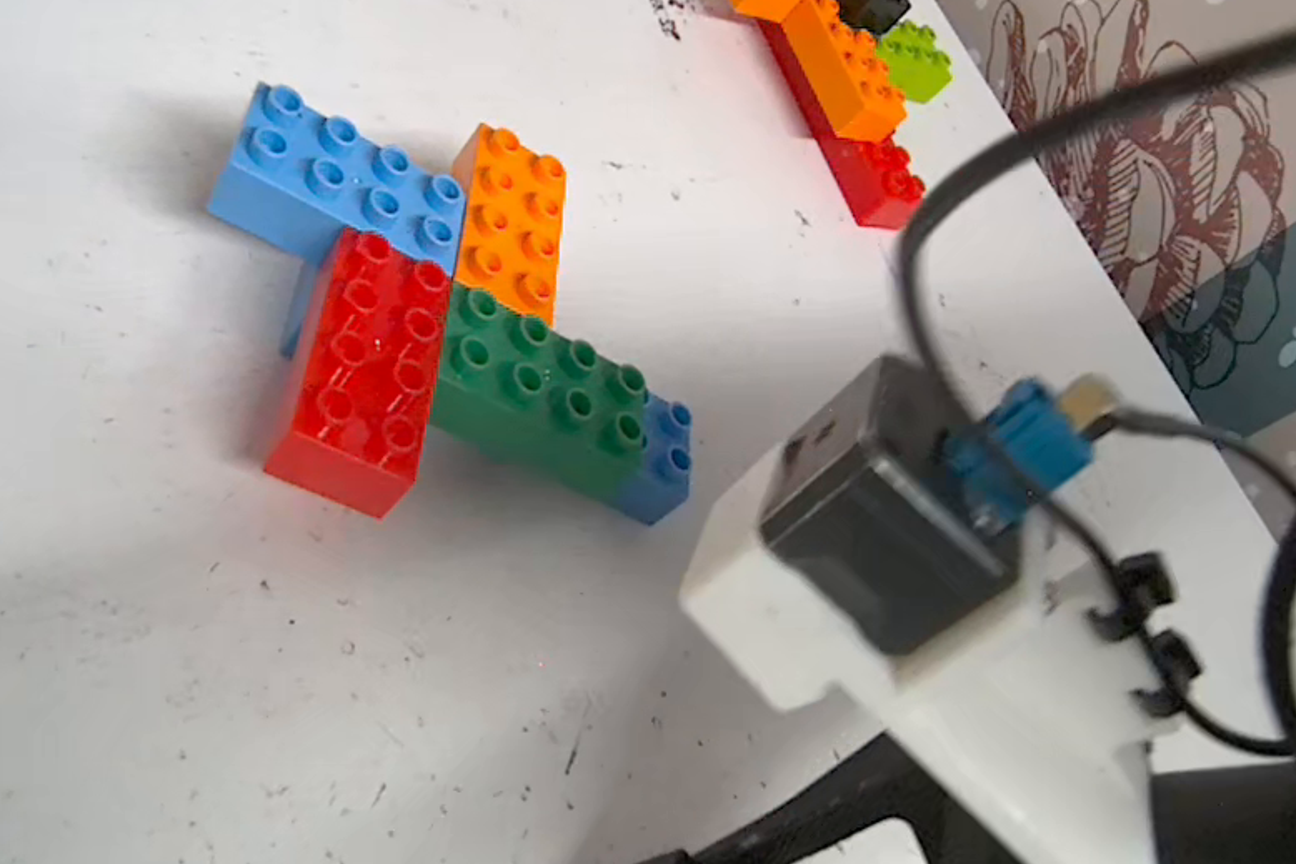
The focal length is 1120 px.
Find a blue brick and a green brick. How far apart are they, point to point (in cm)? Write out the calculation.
Blue brick: at (310, 185), depth ≈ 28.8 cm
Green brick: at (543, 400), depth ≈ 30.1 cm
Difference in the image plane ≈ 7.9 cm
Depth difference = 30.1 − 28.8 = 1.3 cm
Distance = √(difference in the image plane² + depth difference²) = √(7.9² + 1.3²) = 8.0 cm
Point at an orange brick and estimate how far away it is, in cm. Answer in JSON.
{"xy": [520, 185], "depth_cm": 33.7}
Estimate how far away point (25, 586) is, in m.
0.241
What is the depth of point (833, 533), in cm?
16.6
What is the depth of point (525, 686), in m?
0.300
